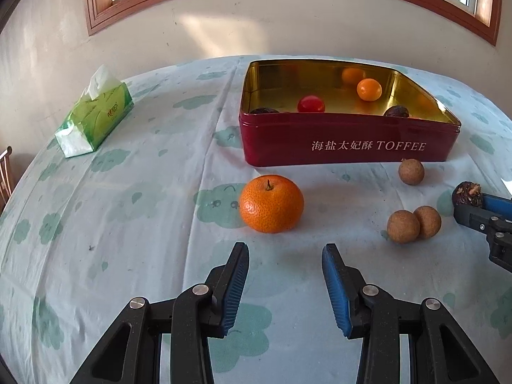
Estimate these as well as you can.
1. In the horizontal range covered by the dark wrinkled fruit located at (468,193) and the red tomato located at (310,105), is the dark wrinkled fruit located at (468,193) at the right or left end?
Right
2. To have a horizontal scan of the image reach the large orange located at (271,204) before the dark wrinkled fruit located at (468,193), should it begin at the left or right edge?
Left
3. Which of the large orange located at (271,204) or the red tomato located at (310,105) would a ball rolled straight from the camera at constant speed hit first, if aimed at each in turn?
The large orange
4. Would you be wrong to say the red TOFFEE tin located at (349,145) is in neither the centre nor the left of the picture?
No
